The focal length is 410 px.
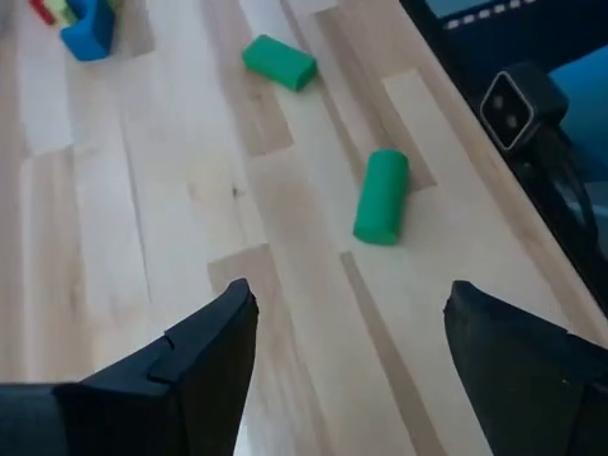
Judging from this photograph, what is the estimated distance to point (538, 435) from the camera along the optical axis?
6.8 centimetres

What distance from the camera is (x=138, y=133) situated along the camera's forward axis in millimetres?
347

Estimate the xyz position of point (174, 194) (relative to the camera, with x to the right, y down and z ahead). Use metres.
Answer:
(-0.100, -0.026, 0.317)

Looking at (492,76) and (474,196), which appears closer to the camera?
(474,196)

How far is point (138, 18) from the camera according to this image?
1.340ft

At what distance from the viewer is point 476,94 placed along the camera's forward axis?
32.8 cm

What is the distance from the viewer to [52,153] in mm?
346

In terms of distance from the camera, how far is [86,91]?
14.69 inches

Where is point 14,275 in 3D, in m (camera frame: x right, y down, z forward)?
(-0.212, 0.035, 0.301)

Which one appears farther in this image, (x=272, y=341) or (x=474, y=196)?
(x=474, y=196)

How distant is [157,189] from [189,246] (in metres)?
0.058

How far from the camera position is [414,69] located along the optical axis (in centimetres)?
34.8

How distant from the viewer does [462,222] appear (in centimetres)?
28.5

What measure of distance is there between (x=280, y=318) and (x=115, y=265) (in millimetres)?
128

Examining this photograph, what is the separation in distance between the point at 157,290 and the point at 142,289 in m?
0.011

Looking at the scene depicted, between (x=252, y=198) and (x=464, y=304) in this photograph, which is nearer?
(x=464, y=304)

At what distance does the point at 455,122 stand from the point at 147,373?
0.314 metres
